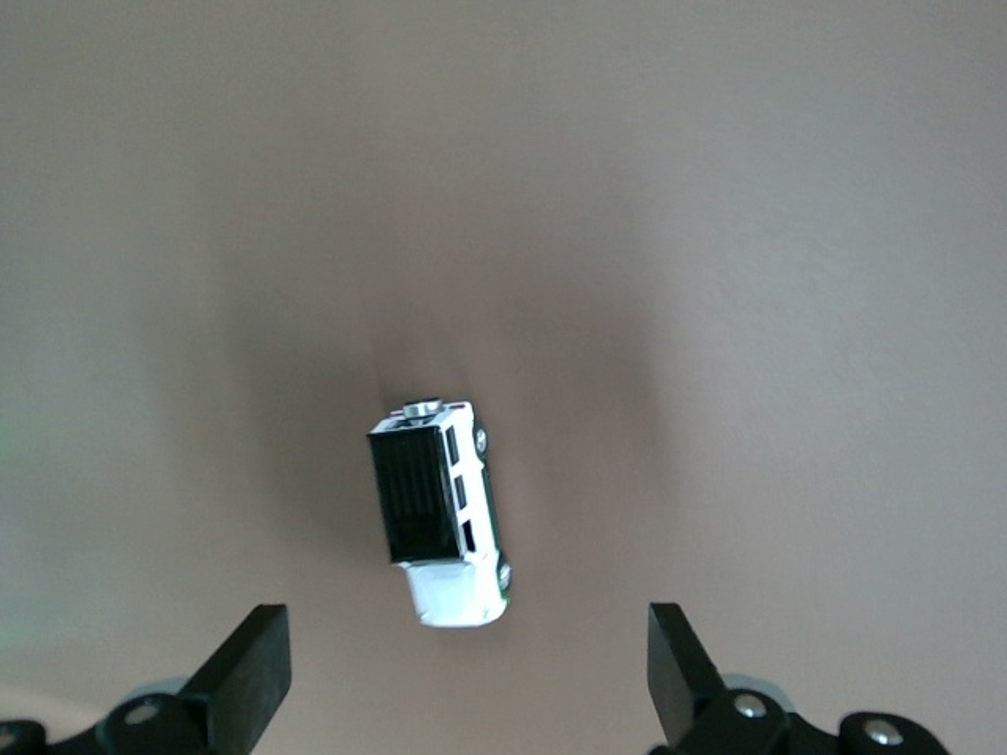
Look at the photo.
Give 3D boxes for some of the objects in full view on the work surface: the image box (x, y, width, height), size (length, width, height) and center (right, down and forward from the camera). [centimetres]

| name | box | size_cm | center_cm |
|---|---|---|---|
| white toy car | [368, 398, 142, 230] | [12.6, 5.0, 4.9] | [-3.2, 7.5, 33.6] |

